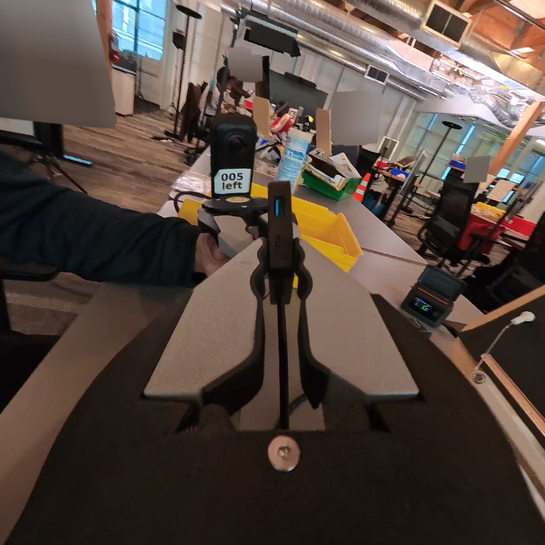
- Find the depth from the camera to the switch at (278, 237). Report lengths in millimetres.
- The depth is 136 millimetres.
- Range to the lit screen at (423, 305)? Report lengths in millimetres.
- I'd estimate 498 millimetres.
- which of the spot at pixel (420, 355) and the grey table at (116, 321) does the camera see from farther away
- The grey table at (116, 321).
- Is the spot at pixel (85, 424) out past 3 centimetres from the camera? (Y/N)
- Y.
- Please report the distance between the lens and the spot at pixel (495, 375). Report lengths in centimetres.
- It's roughly 25.8 centimetres from the lens.
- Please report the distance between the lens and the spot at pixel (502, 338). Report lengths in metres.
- I'd estimate 0.278 metres.
